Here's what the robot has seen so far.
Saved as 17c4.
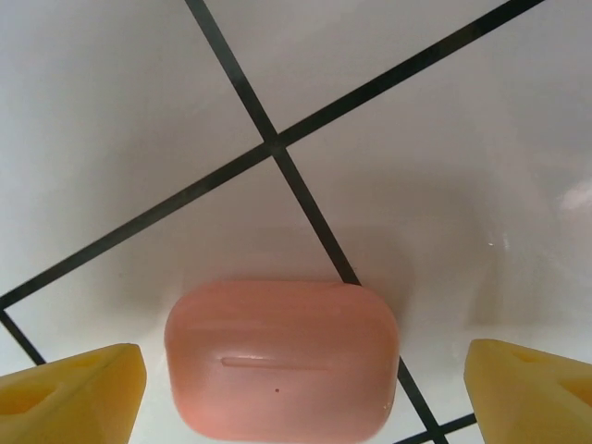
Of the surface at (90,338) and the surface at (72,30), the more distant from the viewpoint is the surface at (90,338).
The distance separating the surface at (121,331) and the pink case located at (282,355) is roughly 54 mm.
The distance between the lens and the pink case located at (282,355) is 89 mm.
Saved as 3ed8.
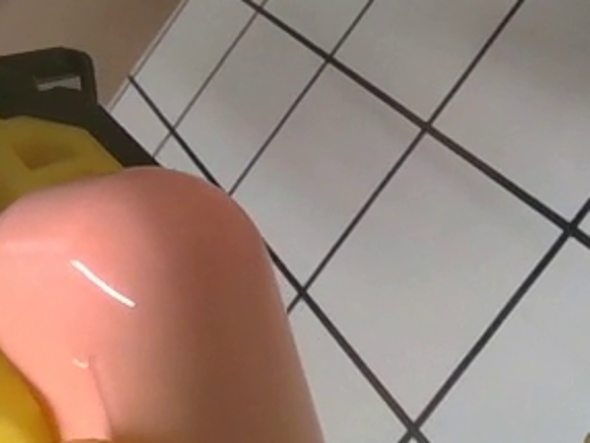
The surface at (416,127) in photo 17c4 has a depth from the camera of 90 mm.
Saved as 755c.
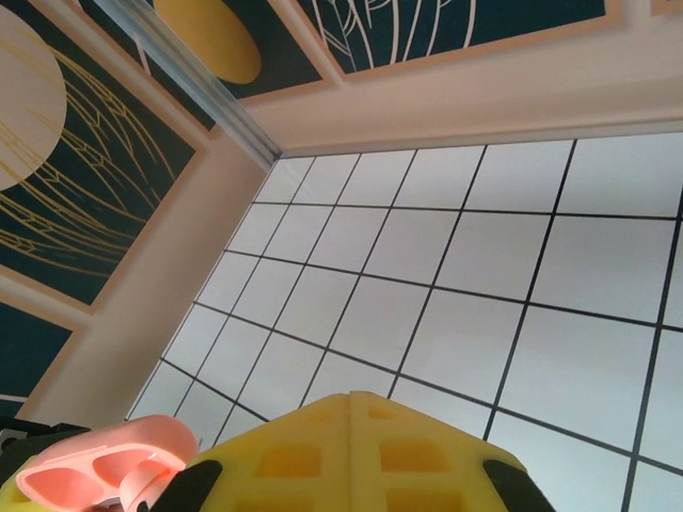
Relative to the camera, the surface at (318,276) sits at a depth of 562 mm.
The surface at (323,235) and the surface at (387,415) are 525 mm apart.
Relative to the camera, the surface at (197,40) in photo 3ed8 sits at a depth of 583 mm.
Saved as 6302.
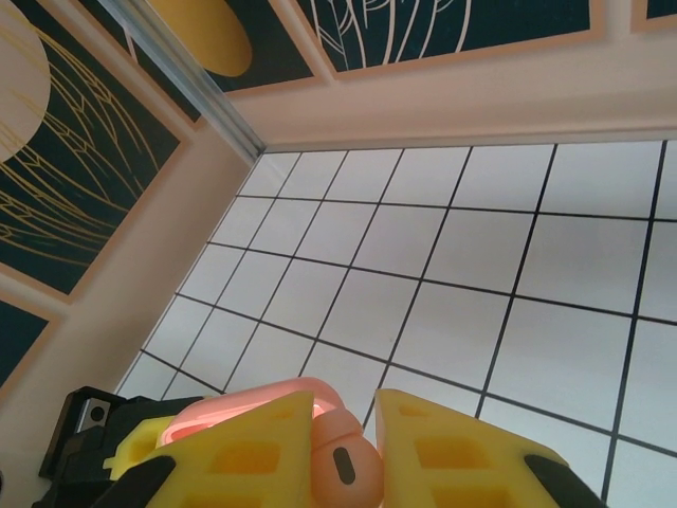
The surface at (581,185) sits 435 mm from the camera.
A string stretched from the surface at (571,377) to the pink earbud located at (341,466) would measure 333 mm.
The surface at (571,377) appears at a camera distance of 347 mm.
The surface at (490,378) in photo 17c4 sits 82 mm from the camera.
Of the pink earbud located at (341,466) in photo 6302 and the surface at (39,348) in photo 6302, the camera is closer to the pink earbud located at (341,466) in photo 6302.
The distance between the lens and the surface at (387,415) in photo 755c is 78 mm.
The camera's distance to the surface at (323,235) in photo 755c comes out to 598 mm.
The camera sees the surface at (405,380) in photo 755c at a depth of 416 mm.
